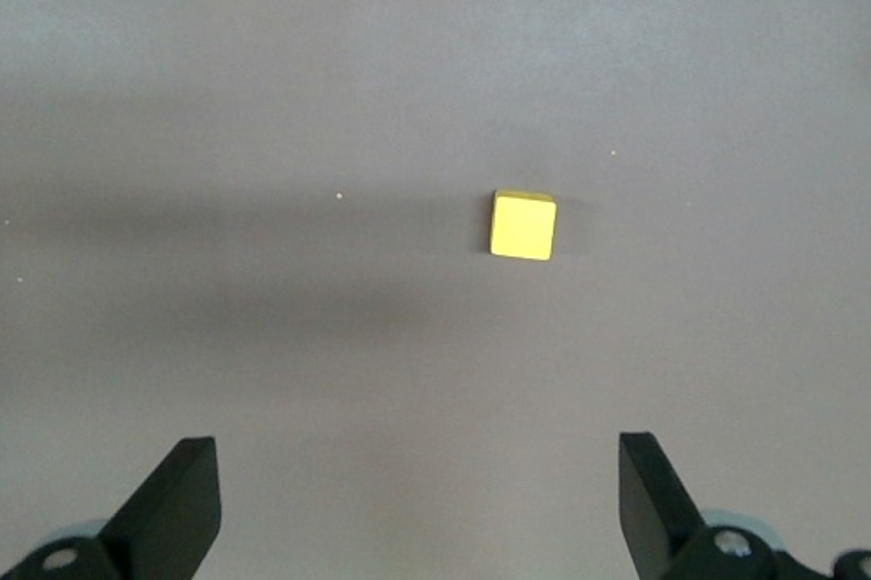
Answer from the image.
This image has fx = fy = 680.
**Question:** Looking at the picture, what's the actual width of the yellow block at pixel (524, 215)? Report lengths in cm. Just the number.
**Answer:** 5.2

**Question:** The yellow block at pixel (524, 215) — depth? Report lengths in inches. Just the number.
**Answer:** 22.3

